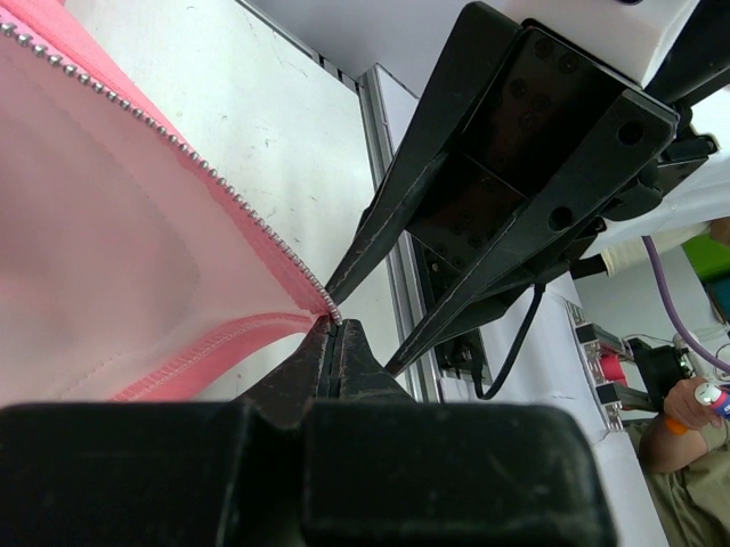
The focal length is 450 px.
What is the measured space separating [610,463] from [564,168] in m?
0.669

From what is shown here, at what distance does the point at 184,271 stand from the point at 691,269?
7.571 ft

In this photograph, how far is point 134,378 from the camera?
0.682 feet

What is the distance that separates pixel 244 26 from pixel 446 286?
29.7cm

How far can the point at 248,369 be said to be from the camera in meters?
0.251

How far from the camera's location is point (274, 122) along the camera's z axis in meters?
0.362

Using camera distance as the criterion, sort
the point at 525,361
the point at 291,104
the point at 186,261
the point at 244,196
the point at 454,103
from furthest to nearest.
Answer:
the point at 525,361, the point at 291,104, the point at 244,196, the point at 186,261, the point at 454,103

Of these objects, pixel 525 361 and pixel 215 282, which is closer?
pixel 215 282

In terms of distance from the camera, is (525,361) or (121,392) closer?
(121,392)

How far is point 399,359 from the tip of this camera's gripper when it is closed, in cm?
2.6

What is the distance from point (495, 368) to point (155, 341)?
39.0cm

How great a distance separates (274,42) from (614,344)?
0.804 m

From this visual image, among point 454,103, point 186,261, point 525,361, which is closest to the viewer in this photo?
point 454,103

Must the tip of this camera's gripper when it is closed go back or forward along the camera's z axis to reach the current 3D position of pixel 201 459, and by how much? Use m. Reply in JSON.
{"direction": "back", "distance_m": 0.116}

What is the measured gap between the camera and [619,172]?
0.141 meters

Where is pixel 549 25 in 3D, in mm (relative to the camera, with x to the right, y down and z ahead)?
(65, -85, 150)

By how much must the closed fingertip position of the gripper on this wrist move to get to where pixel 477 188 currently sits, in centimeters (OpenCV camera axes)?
(5.6, -5.4, 3.7)

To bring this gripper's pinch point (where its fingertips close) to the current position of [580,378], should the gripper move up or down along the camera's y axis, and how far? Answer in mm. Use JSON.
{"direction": "down", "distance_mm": 147}

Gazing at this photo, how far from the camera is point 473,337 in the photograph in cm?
46.8

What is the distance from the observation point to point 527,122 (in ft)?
0.536

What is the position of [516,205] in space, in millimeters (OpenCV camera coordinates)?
(64, -29, 180)

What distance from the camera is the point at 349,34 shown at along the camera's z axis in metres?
0.514

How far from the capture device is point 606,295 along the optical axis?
202.1cm

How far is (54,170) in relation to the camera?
169 millimetres

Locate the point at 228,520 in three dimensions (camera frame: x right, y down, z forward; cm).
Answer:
(-1.1, 2.1, 3.9)

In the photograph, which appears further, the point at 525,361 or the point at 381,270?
the point at 525,361

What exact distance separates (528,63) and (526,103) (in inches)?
0.52
